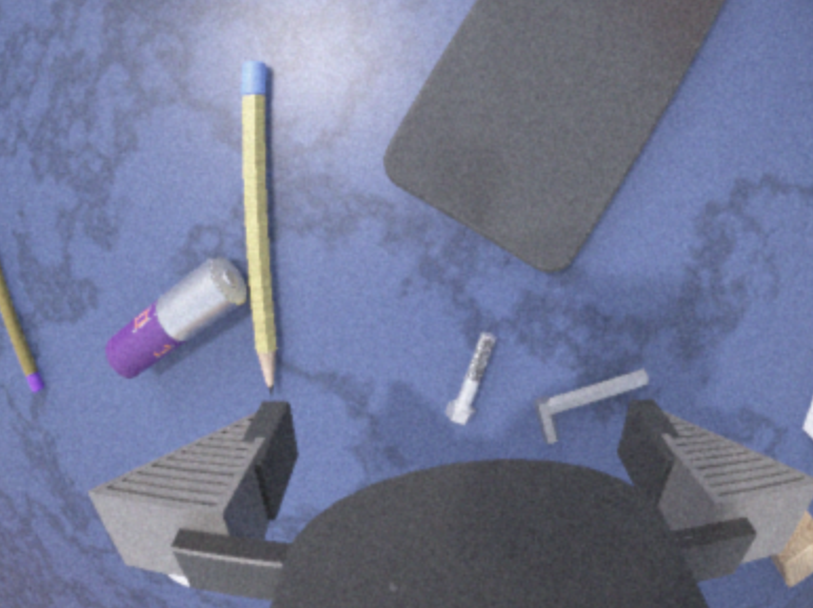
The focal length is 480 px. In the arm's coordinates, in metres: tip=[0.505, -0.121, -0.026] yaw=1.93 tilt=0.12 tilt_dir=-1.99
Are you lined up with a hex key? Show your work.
Hex key: pixel (580, 398)
Where the gripper would land: (464, 348)
Gap right in the image: about 0.045 m
Gap up in the image: about -0.017 m
Image right, in the arm's axes = (cos(yaw), sin(yaw)) = (cos(1.93), sin(1.93)) = (-0.352, 0.936)
Image up, in the arm's axes = (-sin(yaw), cos(yaw)) = (-0.936, -0.352)
Move = gap right * image right + gap up * image up = 0.045 * (-0.352, 0.936) + (-0.017) * (-0.936, -0.352) = (0.000, 0.048) m
New position = tip + move = (0.505, -0.121) + (0.000, 0.048) = (0.505, -0.073) m
Distance to move = sqrt(0.000^2 + 0.048^2) = 0.048 m
Lined up (within 0.02 m)? 0.048 >= 0.02, so no
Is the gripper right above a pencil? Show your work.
Pencil: pixel (258, 213)
Where the gripper would land: (464, 348)
Gap right in the image: about -0.075 m
Gap up in the image: about 0.052 m
Image right, in the arm's axes = (cos(yaw), sin(yaw)) = (cos(1.93), sin(1.93)) = (-0.352, 0.936)
Image up, in the arm's axes = (-sin(yaw), cos(yaw)) = (-0.936, -0.352)
Move = gap right * image right + gap up * image up = -0.075 * (-0.352, 0.936) + 0.052 * (-0.936, -0.352) = (-0.022, -0.089) m
New position = tip + move = (0.505, -0.121) + (-0.022, -0.089) = (0.483, -0.210) m
Distance to move = sqrt((-0.022)^2 + (-0.089)^2) = 0.092 m
Lined up (within 0.02 m)? 0.092 >= 0.02, so no
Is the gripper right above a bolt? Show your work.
Bolt: pixel (472, 377)
Where the gripper would land: (464, 348)
Gap right in the image: about 0.003 m
Gap up in the image: about -0.009 m
Image right, in the arm's axes = (cos(yaw), sin(yaw)) = (cos(1.93), sin(1.93)) = (-0.352, 0.936)
Image up, in the arm's axes = (-sin(yaw), cos(yaw)) = (-0.936, -0.352)
Move = gap right * image right + gap up * image up = 0.003 * (-0.352, 0.936) + (-0.009) * (-0.936, -0.352) = (0.007, 0.006) m
New position = tip + move = (0.505, -0.121) + (0.007, 0.006) = (0.512, -0.115) m
Distance to move = sqrt(0.007^2 + 0.006^2) = 0.009 m
Lined up (within 0.02 m)? 0.009 < 0.02, so yes
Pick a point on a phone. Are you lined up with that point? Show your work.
Phone: pixel (561, 78)
Where the gripper would land: (464, 348)
Gap right in the image: about 0.030 m
Gap up in the image: about 0.098 m
Image right, in the arm's axes = (cos(yaw), sin(yaw)) = (cos(1.93), sin(1.93)) = (-0.352, 0.936)
Image up, in the arm's axes = (-sin(yaw), cos(yaw)) = (-0.936, -0.352)
Move = gap right * image right + gap up * image up = 0.030 * (-0.352, 0.936) + 0.098 * (-0.936, -0.352) = (-0.102, -0.006) m
New position = tip + move = (0.505, -0.121) + (-0.102, -0.006) = (0.403, -0.127) m
Distance to move = sqrt((-0.102)^2 + (-0.006)^2) = 0.102 m
Lined up (within 0.02 m)? 0.102 >= 0.02, so no
